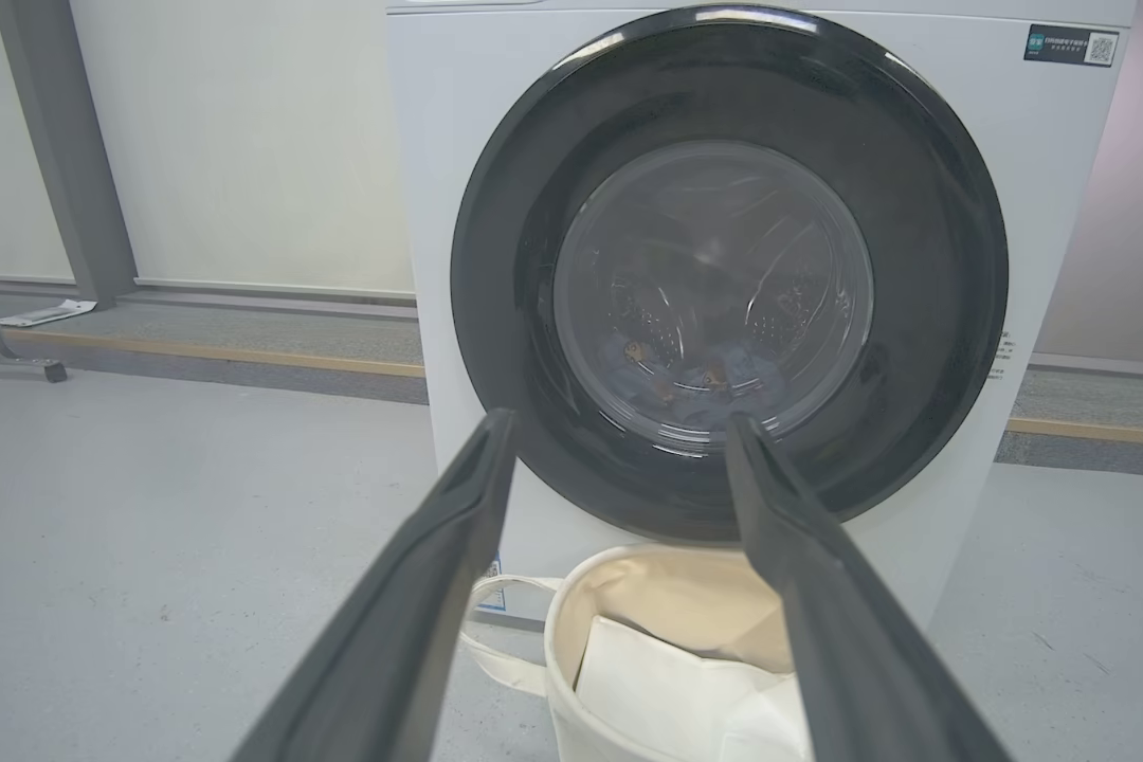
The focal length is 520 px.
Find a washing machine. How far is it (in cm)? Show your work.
Location: (742, 194)
Edge pixels: (419, 312), (1044, 312)
Size in the image = 1044 - 419 = 625 px
Actual size ≈ 59.4 cm
Depth = focal length · actual size / size in the image = 520 · 59.4 / 625 = 49.4 cm
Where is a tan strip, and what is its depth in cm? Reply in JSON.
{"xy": [126, 345], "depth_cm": 157.5}
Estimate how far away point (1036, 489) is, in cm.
104.1
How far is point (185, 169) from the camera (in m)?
1.691
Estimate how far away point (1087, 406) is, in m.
1.167
